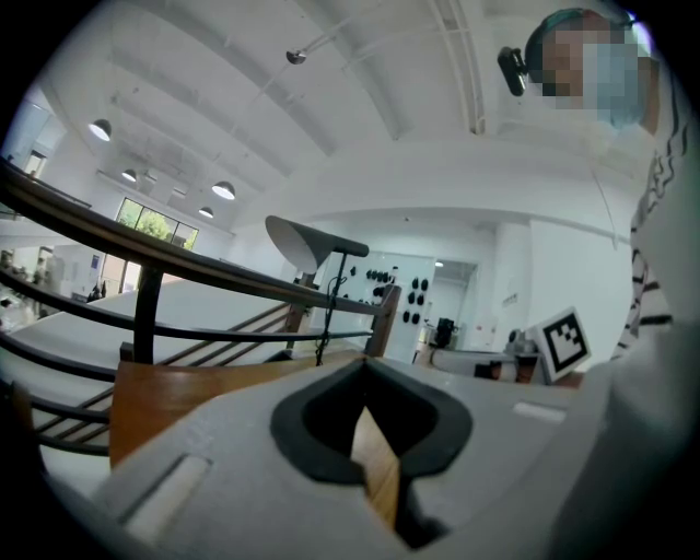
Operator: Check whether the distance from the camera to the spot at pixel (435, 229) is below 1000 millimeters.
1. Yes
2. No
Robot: 2
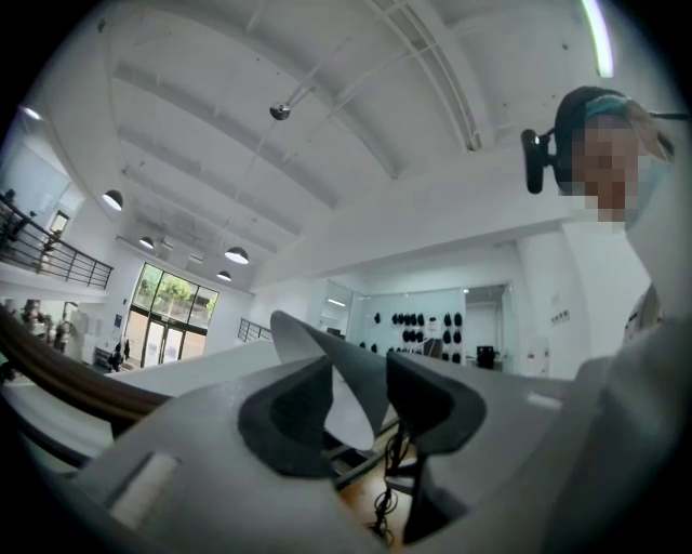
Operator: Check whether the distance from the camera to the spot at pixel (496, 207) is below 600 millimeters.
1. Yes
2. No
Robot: 2
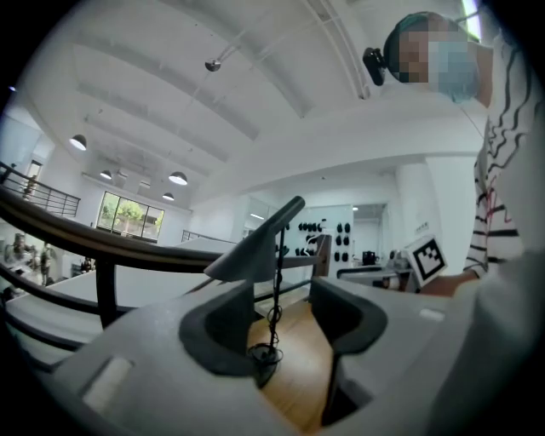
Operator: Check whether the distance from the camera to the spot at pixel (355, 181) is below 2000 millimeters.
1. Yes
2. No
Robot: 2
